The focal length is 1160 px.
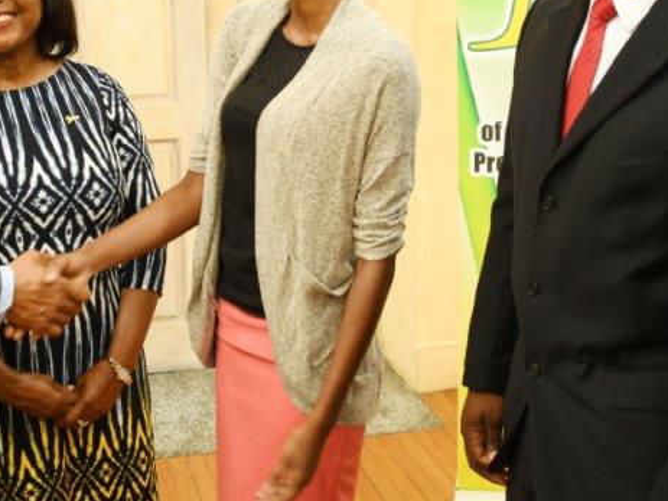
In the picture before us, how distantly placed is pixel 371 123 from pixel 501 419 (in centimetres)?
52

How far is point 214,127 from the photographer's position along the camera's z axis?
2.05 m

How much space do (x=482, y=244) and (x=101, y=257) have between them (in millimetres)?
1402

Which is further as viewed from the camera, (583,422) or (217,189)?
(217,189)

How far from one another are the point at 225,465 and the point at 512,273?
0.69 meters

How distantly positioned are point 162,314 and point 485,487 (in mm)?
1717

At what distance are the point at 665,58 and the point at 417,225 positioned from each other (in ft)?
9.38

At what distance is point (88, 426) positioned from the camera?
7.03 ft

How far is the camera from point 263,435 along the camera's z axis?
200cm

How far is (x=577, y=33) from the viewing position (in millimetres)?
1635

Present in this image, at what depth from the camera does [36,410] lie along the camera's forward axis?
2043mm

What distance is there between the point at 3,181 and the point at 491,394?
0.90 metres

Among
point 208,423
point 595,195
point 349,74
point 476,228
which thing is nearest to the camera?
point 595,195

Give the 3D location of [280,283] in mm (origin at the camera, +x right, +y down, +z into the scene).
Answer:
(-87, 53, 1893)

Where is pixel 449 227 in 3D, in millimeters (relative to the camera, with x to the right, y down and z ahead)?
(424, -87, 4270)

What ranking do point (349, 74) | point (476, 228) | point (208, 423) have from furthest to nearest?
1. point (208, 423)
2. point (476, 228)
3. point (349, 74)

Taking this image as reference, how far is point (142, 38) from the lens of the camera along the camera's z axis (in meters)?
4.31

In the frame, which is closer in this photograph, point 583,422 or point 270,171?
point 583,422

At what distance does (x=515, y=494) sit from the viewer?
174 centimetres

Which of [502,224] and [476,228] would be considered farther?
[476,228]

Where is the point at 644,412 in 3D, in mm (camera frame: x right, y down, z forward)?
(388, 201, 1472)

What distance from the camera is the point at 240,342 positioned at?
203 centimetres

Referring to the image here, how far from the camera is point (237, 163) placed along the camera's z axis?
201 cm
